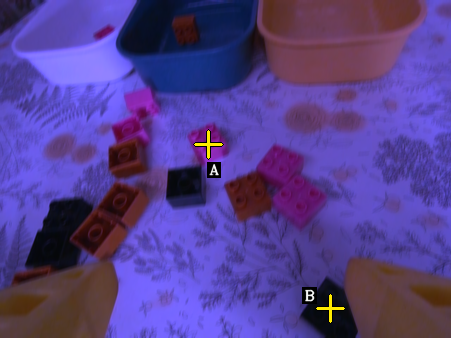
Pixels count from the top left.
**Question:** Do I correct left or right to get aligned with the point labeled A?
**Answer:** left

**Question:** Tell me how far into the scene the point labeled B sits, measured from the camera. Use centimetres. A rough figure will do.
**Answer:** 17 cm

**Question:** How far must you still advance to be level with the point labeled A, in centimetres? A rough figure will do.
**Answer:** 19 cm

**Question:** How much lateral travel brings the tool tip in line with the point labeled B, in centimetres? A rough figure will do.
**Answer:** 6 cm to the right

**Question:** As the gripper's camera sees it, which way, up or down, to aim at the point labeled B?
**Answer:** down

